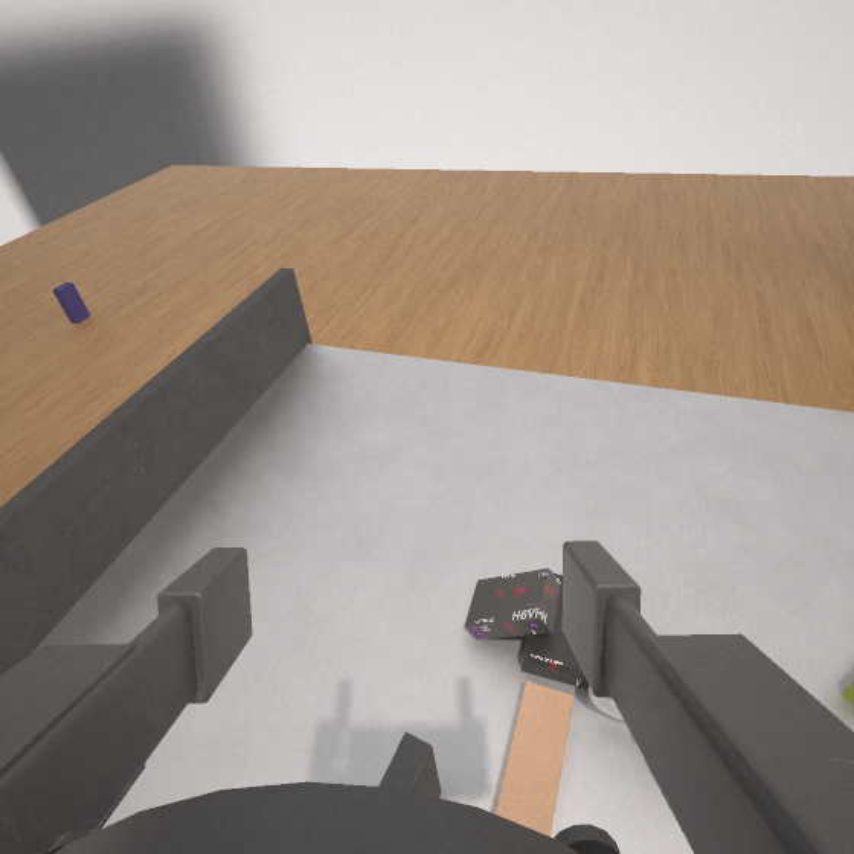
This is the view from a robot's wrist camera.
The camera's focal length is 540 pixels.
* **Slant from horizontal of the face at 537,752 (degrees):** 0 deg
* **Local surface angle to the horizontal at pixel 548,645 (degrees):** 0 deg
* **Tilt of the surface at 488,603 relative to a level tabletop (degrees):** 34 deg
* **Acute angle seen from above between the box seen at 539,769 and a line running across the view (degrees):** 69 deg
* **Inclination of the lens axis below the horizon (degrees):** 41 deg
